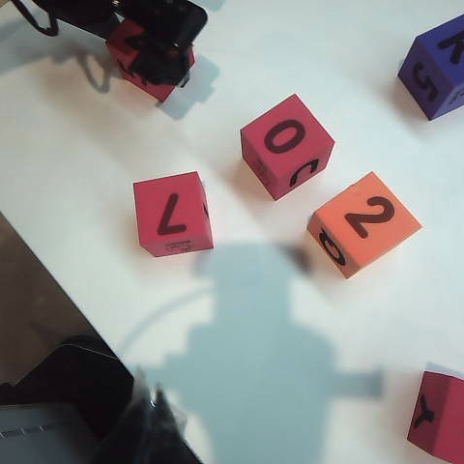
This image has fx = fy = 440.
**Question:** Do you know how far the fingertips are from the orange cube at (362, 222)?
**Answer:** 9.7 in

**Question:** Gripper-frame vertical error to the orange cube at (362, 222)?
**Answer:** down: 2.8 in

